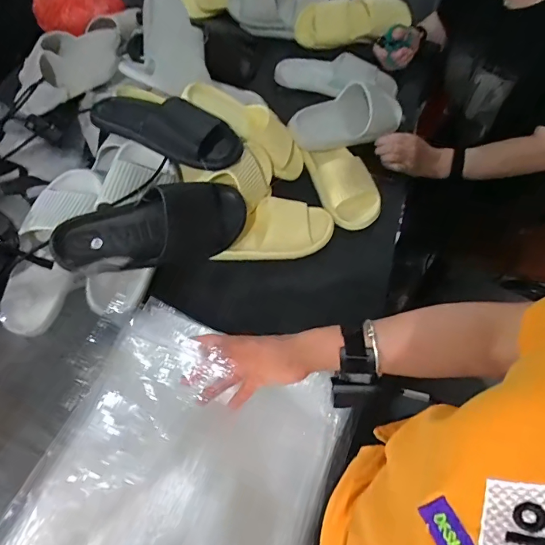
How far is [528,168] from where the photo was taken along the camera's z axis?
0.81 m

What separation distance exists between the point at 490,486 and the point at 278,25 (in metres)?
1.22

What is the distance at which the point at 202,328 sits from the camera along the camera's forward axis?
1.913 feet

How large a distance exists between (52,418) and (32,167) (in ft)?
1.67

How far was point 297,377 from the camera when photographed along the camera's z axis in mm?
443

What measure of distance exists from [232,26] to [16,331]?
955 millimetres

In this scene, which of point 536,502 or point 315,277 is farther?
point 315,277

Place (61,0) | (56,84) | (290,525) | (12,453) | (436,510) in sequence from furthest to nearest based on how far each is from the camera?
(61,0) → (56,84) → (12,453) → (290,525) → (436,510)

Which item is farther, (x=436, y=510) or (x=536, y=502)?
(x=436, y=510)

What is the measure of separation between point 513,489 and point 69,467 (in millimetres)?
494

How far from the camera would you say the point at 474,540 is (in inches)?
7.10

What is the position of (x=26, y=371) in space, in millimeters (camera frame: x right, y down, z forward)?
(-368, 148, 613)

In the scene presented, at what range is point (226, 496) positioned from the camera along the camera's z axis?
1.676ft

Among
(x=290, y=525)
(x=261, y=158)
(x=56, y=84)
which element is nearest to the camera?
(x=290, y=525)

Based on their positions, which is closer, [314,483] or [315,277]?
[314,483]

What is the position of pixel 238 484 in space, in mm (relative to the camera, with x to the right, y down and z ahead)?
(-42, 267, 517)

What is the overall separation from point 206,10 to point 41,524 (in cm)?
123.5

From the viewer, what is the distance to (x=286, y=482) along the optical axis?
511 millimetres

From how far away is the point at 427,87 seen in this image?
38.81 inches

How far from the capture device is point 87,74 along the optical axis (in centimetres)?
94.7

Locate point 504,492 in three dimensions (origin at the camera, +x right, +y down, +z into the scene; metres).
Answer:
(0.104, 0.099, 0.184)

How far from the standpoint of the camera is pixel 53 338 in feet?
2.11

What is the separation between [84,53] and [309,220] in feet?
2.34
